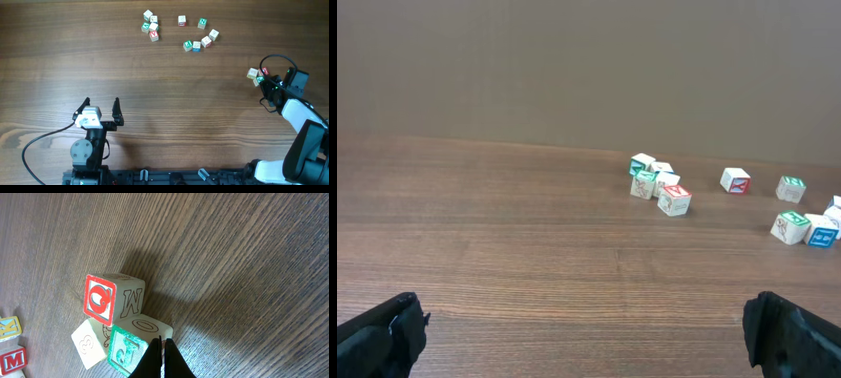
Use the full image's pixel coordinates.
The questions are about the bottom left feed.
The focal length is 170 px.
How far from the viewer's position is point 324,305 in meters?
0.077

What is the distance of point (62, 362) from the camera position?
0.660 ft

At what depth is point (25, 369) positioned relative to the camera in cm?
26.3

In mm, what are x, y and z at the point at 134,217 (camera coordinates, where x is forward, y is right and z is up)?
(128, -22, 52)

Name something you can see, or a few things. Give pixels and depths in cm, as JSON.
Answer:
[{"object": "green block", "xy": [122, 350], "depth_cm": 9.9}]

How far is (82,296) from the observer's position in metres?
0.169

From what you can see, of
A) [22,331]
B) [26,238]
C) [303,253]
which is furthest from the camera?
[22,331]

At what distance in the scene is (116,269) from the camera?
0.465 feet

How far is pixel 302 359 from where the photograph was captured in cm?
8.2

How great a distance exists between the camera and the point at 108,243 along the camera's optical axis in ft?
0.473

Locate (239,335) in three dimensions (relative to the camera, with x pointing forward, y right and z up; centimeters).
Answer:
(9.6, 4.5, -2.9)

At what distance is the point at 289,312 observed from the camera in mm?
84

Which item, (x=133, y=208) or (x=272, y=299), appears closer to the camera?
(x=272, y=299)

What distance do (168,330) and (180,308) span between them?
17mm

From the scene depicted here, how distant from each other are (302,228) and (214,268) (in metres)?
0.045

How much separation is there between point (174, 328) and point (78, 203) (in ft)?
0.485

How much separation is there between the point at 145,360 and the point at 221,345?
56 mm

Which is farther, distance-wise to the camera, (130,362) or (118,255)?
(118,255)
